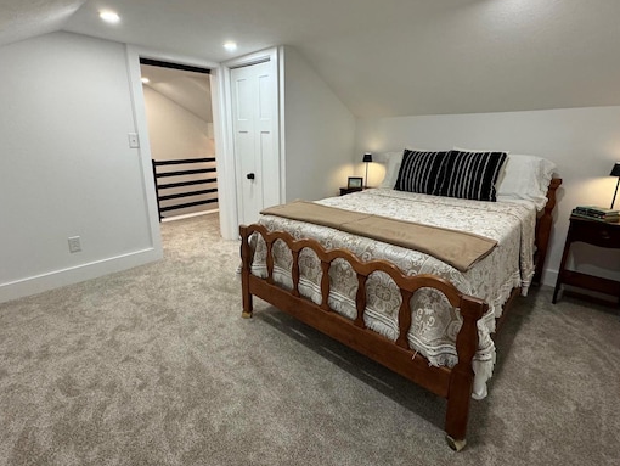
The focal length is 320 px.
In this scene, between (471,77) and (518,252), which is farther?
(471,77)

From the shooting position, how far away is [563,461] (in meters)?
1.31

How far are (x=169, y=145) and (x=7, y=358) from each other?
429 centimetres

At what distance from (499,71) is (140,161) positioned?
312cm

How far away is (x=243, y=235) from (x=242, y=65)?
6.67ft

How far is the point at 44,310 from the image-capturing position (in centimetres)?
225

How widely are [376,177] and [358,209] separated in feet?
5.48

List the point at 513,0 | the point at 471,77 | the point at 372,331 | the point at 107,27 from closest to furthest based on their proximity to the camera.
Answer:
the point at 372,331 → the point at 513,0 → the point at 107,27 → the point at 471,77

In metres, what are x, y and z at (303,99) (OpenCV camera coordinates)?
(-0.07, -1.31, 3.03)

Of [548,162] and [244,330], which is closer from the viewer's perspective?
[244,330]

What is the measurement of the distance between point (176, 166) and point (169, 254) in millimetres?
2717

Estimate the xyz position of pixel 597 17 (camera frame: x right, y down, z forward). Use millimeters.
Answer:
(1646, -1240, 1810)

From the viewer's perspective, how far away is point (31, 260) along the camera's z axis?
8.00 ft

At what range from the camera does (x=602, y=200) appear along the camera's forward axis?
2.50 m

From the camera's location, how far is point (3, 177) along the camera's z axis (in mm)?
2202

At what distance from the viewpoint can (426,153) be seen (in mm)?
2935

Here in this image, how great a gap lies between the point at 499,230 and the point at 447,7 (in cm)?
145

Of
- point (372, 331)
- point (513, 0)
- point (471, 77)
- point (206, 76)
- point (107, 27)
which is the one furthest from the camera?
point (206, 76)

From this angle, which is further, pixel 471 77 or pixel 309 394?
pixel 471 77

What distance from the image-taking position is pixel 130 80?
8.66ft

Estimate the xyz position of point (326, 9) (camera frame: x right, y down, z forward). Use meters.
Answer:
(0.10, -1.47, 2.00)

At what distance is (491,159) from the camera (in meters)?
2.59

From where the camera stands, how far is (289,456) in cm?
130
